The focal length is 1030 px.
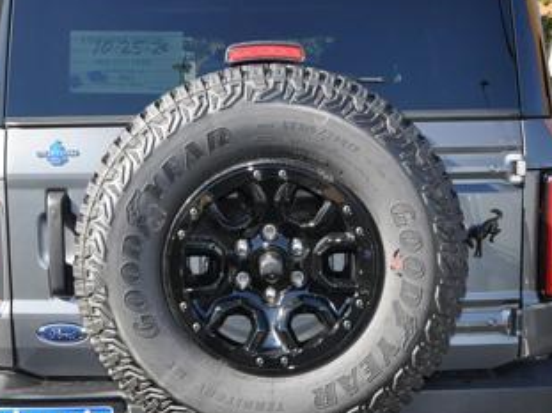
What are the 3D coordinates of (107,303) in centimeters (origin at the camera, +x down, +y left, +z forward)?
(24, 42, 253)

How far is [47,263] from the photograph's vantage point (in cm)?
285

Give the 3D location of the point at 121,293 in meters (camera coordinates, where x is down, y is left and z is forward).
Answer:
(0.21, 0.38, 2.52)

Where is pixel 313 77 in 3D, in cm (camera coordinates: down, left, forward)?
(-32, -9, 258)

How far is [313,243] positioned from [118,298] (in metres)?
0.50

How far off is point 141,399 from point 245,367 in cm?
28

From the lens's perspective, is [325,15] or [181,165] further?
[325,15]

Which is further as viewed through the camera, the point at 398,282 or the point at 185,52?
the point at 185,52

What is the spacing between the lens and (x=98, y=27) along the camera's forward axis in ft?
9.89

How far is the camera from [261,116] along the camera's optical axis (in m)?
2.52

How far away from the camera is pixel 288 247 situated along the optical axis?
2557 mm

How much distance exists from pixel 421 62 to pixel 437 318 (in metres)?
0.83

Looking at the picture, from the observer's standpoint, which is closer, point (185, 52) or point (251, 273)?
point (251, 273)

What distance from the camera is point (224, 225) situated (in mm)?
2554

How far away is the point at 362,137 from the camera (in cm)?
252

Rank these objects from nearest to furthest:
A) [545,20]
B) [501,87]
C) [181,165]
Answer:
1. [181,165]
2. [501,87]
3. [545,20]

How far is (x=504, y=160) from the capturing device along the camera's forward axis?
2895mm

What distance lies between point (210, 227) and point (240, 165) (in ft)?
0.56

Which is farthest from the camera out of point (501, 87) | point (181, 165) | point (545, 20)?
point (545, 20)

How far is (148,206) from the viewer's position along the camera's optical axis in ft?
8.22

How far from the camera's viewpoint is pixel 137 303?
8.24ft

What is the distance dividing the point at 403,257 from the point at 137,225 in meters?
0.65

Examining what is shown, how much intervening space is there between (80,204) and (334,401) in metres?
0.88
